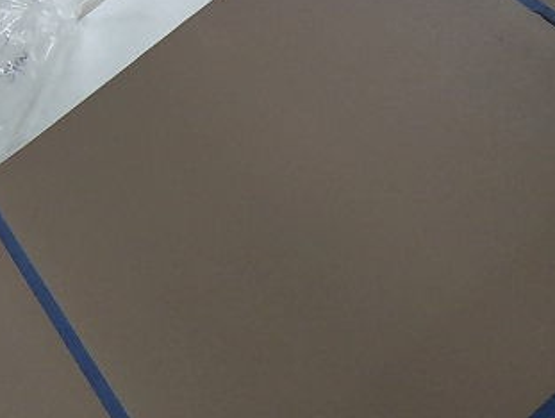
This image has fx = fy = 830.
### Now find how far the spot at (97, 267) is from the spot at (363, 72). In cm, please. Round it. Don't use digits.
Twenty-four centimetres

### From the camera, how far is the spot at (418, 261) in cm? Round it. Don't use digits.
Fifty-four centimetres

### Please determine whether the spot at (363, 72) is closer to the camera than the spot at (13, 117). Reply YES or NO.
YES

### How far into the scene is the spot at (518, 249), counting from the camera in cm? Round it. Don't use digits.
Fifty-two centimetres

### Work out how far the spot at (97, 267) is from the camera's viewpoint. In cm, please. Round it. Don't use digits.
Sixty centimetres

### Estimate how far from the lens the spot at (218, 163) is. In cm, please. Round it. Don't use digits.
Sixty-one centimetres

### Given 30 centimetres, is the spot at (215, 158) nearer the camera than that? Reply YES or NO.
NO

